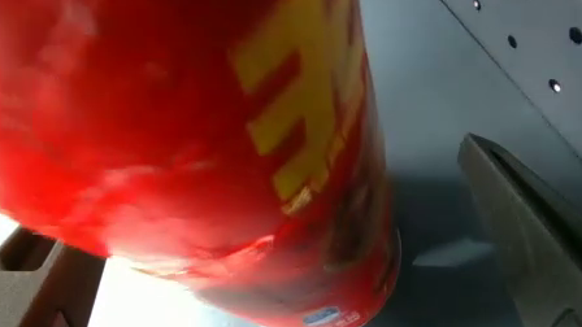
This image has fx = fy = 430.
Quick one: pixel 1,290 or pixel 363,299, which is farther out from the camera?
pixel 363,299

Out of pixel 546,222 and pixel 498,64, which is closer in?
pixel 546,222

Pixel 148,314 and pixel 489,184: which is further from the camera?
pixel 148,314

How far apart are pixel 546,222 and pixel 1,290 in real space, point to point, in cm? Just the number.
10

What's the camera depth reading for pixel 524,59, in cm? Just the number.
16

How much distance lies between pixel 363,299 and pixel 148,314, point to point, in cm? Just the number.
10

